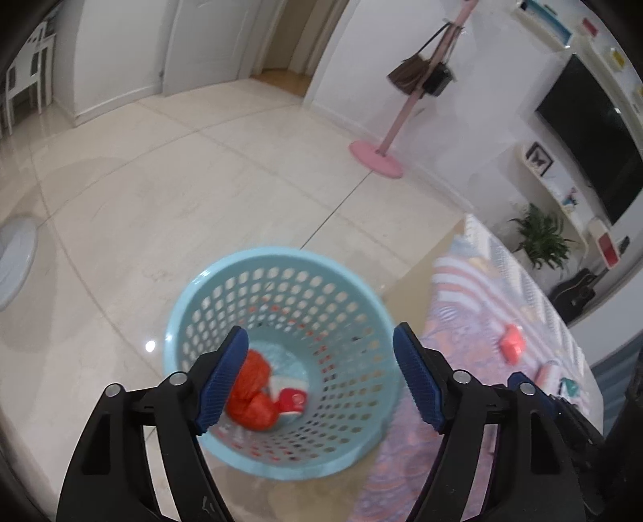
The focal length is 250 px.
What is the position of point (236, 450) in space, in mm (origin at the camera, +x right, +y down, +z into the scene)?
(-78, 171, 171)

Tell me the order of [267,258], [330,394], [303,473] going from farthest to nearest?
[330,394] > [267,258] > [303,473]

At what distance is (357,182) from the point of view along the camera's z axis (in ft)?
3.789

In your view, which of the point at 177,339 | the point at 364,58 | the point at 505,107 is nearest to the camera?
the point at 177,339

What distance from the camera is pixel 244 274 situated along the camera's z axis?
318 millimetres

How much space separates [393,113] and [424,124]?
0.698ft

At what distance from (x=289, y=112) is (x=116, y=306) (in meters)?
1.528

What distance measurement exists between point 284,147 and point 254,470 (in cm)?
123.6

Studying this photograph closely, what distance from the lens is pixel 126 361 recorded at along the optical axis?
40.6cm

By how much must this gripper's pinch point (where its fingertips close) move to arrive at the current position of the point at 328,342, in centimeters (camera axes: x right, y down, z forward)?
(1.2, 9.3, 27.0)

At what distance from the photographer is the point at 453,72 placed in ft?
3.253

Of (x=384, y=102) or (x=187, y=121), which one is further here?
(x=384, y=102)

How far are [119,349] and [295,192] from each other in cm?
80.7

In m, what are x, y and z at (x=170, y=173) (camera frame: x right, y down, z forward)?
(-0.573, -0.348, 0.766)

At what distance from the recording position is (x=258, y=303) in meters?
0.379

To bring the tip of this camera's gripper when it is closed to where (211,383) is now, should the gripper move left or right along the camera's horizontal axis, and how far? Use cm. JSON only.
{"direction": "left", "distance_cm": 3.8}

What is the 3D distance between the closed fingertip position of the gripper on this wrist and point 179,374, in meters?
0.077

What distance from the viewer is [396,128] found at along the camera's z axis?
1224mm

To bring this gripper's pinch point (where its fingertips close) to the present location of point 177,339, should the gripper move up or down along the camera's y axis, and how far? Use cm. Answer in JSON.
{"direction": "down", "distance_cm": 3.8}

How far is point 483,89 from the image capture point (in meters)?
0.967

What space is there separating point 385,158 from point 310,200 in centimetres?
75.7

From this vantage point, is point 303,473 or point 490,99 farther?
point 490,99

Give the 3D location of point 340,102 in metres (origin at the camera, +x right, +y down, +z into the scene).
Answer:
(0.130, -1.142, 1.470)

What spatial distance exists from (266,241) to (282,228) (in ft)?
0.267

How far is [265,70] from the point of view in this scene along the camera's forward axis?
2.072 m

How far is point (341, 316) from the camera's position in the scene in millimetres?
368
